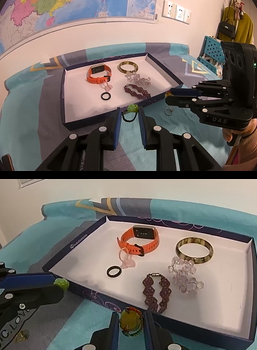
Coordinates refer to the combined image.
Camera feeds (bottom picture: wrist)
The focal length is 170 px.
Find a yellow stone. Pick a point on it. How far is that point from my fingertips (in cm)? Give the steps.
Where the fingertips would meet: at (131, 321), depth ≈ 12.9 cm
Yellow stone: at (131, 321), depth ≈ 11.9 cm
Ahead = object depth − fingertip depth = 11.9 − 12.9 = -1.0 cm
Right of the fingertips ≈ 0.0 cm
Down from the fingertips ≈ -0.3 cm
Total distance = √(ahead² + right² + down²) = √((-1.0)² + 0.0² + (-0.3)²) = 1.0 cm
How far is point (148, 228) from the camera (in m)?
0.289
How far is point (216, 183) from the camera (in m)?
0.264
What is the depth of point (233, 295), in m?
0.188
